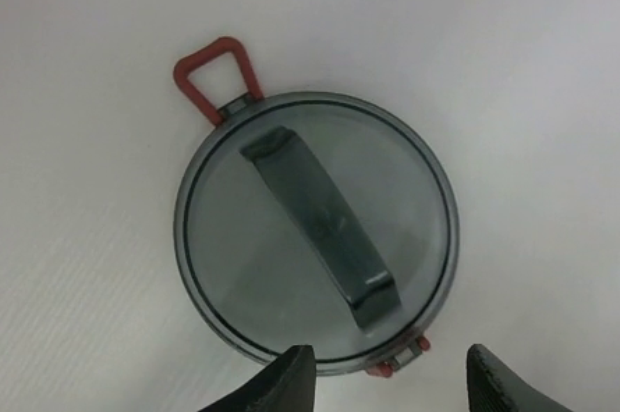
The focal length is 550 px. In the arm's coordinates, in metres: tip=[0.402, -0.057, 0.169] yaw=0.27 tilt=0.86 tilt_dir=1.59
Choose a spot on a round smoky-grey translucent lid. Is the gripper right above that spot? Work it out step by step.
Round smoky-grey translucent lid: pixel (318, 224)
Going straight down, the gripper lands at: (314, 315)
Error right in the image ≈ -0.004 m
Error up in the image ≈ 0.044 m
Image right, in the arm's axes = (cos(yaw), sin(yaw)) = (cos(0.27), sin(0.27)) = (0.964, 0.267)
Image up, in the arm's axes = (-sin(yaw), cos(yaw)) = (-0.267, 0.964)
Move = error right * image right + error up * image up = -0.004 * (0.964, 0.267) + 0.044 * (-0.267, 0.964) = (-0.016, 0.041) m
New position = tip + move = (0.402, -0.057) + (-0.016, 0.041) = (0.386, -0.016) m
Length of the move = sqrt((-0.016)^2 + 0.041^2) = 0.044 m
Lined up (within 0.02 m)? 0.044 >= 0.02, so no
